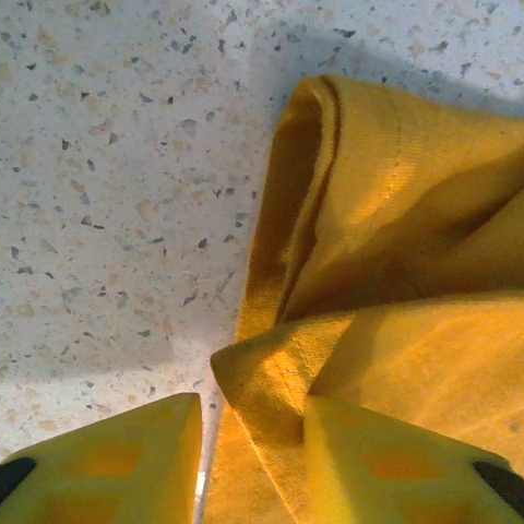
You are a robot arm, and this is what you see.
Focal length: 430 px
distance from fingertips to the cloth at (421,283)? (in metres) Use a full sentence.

The straight-line distance between the gripper tips and the cloth at (421,283) is 0.050 metres.

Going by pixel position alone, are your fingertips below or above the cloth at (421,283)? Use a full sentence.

In the frame, the fingertips are below the cloth at (421,283).

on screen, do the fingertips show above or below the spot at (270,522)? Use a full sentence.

In the shot, the fingertips are above the spot at (270,522).

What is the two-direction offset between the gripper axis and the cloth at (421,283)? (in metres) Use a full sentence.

Aligning the claw with the cloth at (421,283) in the tool frame takes 0.040 metres right and 0.023 metres up.

